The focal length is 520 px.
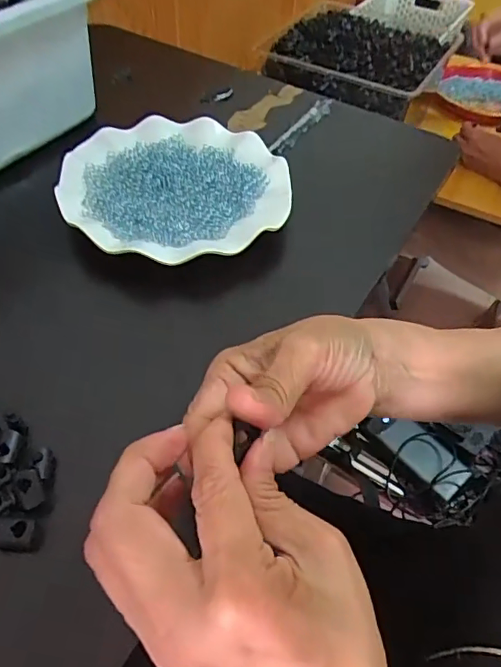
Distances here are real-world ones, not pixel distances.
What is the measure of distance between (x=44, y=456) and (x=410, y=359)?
0.21 metres

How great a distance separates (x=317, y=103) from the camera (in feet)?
1.77

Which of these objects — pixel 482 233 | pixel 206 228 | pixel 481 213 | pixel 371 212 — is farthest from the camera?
pixel 482 233

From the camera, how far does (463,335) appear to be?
0.33 metres

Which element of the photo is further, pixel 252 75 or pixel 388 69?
pixel 388 69

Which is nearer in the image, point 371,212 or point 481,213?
point 371,212

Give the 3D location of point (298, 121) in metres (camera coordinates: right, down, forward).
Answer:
(0.048, -0.210, 0.512)

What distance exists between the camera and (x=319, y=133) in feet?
1.69

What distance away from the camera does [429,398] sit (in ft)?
1.00

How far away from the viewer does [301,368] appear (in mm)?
237

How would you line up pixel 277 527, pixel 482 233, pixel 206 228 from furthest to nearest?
1. pixel 482 233
2. pixel 206 228
3. pixel 277 527

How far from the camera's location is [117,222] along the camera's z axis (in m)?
0.39

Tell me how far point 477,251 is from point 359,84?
0.36 metres

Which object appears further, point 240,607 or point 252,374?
point 252,374

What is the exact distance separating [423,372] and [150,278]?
0.681ft

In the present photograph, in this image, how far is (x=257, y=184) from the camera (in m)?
0.43

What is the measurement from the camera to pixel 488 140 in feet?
2.86

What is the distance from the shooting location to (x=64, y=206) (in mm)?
393

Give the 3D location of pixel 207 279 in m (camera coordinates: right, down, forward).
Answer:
(-0.033, -0.041, 0.396)

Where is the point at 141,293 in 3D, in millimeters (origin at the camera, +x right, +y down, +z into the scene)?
(-86, -31, 406)

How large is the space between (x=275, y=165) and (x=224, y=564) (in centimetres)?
35.1

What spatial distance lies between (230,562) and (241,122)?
0.47m

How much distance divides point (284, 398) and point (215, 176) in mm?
259
